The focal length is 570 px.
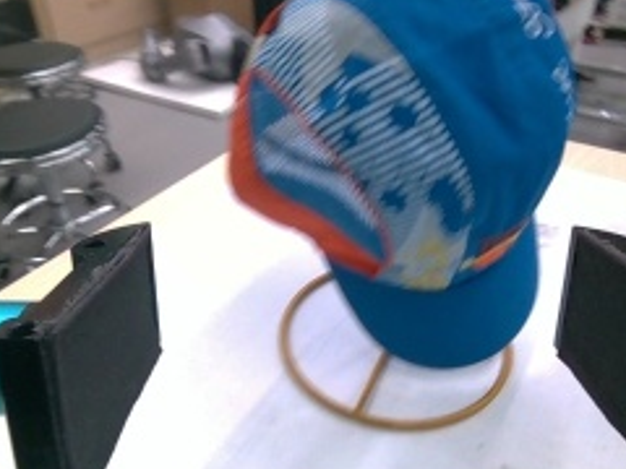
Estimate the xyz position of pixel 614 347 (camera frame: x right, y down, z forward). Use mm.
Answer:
(47, 18, 90)

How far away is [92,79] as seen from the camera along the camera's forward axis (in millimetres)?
2580

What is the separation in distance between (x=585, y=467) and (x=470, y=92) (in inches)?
9.19

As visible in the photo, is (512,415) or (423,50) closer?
(423,50)

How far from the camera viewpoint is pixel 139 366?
0.305ft

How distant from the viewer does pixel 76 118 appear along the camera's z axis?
4.154ft

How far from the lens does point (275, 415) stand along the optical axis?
35.1cm

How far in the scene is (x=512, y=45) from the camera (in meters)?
0.217

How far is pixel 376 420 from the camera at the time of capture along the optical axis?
0.342 m

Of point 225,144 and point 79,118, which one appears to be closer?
point 79,118

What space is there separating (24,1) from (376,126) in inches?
105.54

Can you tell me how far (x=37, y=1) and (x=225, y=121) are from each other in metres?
1.044

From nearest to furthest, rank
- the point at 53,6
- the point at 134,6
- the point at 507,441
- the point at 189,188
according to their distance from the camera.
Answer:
the point at 507,441 → the point at 189,188 → the point at 53,6 → the point at 134,6

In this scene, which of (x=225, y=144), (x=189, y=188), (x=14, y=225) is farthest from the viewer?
(x=225, y=144)

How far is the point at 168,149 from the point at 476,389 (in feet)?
6.008

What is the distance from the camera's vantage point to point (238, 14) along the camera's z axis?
2.936 m

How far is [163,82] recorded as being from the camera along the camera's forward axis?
2.512 meters

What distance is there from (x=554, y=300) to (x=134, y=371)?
40.6 centimetres

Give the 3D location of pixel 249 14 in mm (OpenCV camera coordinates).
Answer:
(-342, -1172, 2994)

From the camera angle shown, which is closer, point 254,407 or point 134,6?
point 254,407

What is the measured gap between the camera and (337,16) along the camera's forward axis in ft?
0.698

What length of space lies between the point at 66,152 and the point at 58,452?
4.053 ft

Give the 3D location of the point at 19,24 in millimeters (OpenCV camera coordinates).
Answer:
(-1266, -905, 2398)
